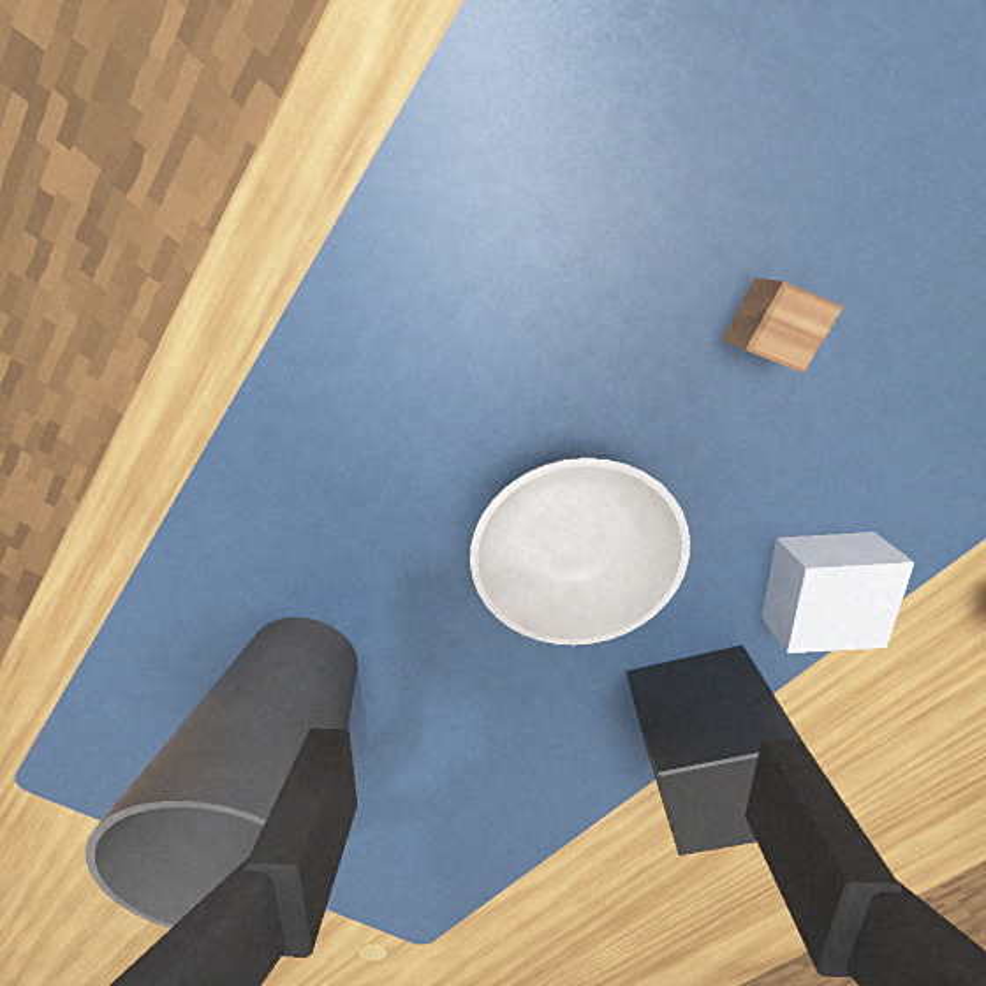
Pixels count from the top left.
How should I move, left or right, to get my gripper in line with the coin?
left
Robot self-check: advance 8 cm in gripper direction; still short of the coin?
Yes.
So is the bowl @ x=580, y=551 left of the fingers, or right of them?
right
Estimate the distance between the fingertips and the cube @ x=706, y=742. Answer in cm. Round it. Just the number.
15
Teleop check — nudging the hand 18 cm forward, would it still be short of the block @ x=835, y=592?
No.
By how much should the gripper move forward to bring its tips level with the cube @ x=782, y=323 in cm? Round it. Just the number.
10
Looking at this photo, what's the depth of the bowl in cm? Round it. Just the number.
24
